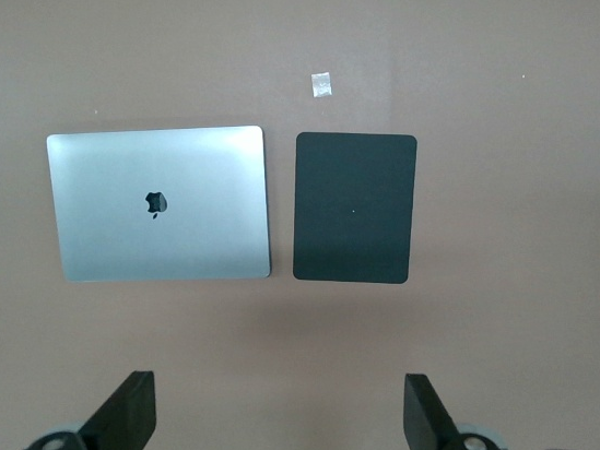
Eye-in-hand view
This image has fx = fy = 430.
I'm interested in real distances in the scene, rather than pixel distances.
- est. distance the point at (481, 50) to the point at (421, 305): 14 in
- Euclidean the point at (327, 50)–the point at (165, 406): 23 in
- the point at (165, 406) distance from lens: 26 in
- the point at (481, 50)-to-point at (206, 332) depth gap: 4 in
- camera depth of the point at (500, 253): 23 in
